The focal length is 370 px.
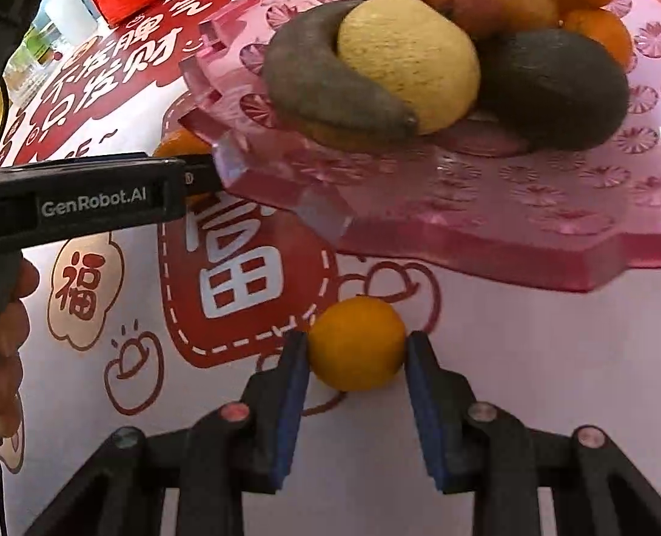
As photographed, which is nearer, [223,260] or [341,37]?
[341,37]

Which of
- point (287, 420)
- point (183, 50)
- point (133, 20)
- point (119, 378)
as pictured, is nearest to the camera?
point (287, 420)

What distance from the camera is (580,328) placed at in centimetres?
12.2

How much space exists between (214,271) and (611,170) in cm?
18.4

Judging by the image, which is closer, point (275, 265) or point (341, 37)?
point (341, 37)

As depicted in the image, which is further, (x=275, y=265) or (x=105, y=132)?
(x=105, y=132)

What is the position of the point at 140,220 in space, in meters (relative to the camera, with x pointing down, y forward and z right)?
(-0.014, 0.106, -0.061)

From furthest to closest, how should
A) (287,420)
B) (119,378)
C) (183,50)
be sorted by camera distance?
1. (183,50)
2. (119,378)
3. (287,420)

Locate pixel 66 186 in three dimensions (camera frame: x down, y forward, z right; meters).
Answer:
(-0.021, 0.082, -0.074)

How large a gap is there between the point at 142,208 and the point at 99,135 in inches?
9.17

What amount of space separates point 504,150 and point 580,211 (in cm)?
6.8

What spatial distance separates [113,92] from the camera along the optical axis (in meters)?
0.293

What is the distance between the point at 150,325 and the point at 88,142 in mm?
208

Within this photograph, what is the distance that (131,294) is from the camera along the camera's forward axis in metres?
0.182

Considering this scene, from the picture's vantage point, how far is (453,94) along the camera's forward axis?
123 mm

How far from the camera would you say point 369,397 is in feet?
0.441

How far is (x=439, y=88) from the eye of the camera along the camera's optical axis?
0.121 meters

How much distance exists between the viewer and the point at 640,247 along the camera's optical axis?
0.063 meters

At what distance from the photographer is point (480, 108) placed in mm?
149

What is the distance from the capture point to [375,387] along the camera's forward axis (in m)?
0.122

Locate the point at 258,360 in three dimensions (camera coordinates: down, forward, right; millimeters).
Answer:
(39, 151, -31)

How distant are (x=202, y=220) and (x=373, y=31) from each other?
0.126 metres
